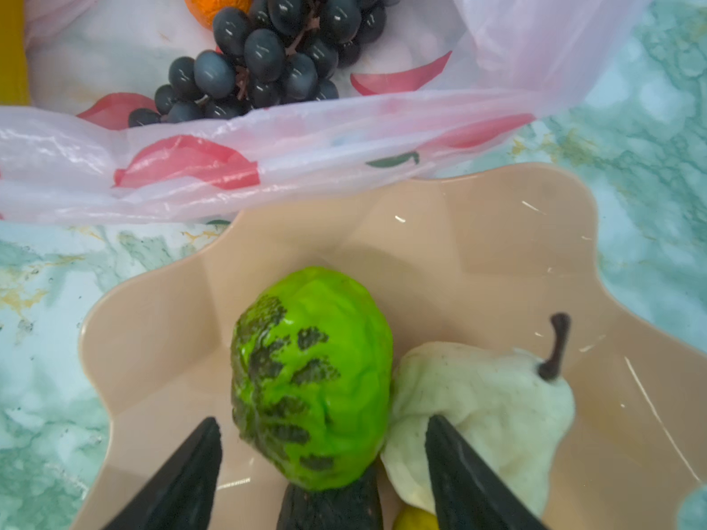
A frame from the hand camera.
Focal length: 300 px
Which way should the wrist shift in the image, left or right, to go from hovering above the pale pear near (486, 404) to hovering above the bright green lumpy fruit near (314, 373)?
Left
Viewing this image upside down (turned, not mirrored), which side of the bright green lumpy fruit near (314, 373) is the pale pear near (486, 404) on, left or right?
Left
